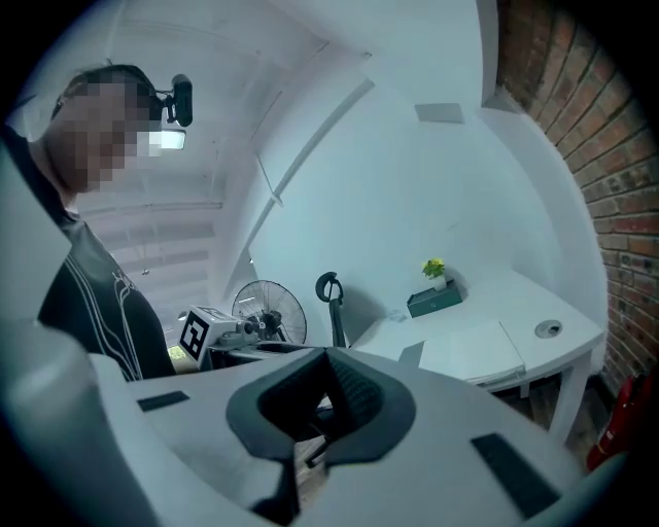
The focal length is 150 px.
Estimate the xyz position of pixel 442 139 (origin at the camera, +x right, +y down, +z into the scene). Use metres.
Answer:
(0.585, -0.656, 0.567)

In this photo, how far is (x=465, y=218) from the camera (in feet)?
1.935

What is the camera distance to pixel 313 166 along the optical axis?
3.737 feet

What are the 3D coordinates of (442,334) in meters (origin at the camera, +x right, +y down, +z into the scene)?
(0.387, 0.234, 0.440)

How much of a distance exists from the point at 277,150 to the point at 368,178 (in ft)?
3.717

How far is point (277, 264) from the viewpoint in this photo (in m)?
1.667

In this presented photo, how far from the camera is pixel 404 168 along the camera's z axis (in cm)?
73.5

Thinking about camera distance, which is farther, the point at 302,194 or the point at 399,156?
the point at 302,194

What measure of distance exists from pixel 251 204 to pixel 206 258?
9.986 feet

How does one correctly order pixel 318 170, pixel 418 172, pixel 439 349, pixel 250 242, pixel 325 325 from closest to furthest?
pixel 439 349 → pixel 418 172 → pixel 318 170 → pixel 325 325 → pixel 250 242

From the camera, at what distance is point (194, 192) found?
2.258 meters

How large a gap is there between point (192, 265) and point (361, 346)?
4.734 m

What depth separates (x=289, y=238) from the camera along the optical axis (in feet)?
4.792

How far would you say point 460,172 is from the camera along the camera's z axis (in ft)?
1.827

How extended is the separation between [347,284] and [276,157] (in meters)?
1.460

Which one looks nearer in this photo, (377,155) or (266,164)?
(377,155)

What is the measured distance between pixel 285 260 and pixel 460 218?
1454 millimetres

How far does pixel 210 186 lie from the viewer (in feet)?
7.890

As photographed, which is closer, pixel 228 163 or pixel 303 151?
pixel 303 151

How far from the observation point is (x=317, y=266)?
1275mm

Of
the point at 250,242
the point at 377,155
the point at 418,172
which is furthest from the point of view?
the point at 250,242

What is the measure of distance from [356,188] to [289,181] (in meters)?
0.746

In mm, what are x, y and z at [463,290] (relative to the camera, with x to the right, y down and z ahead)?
(673, 125, 632)
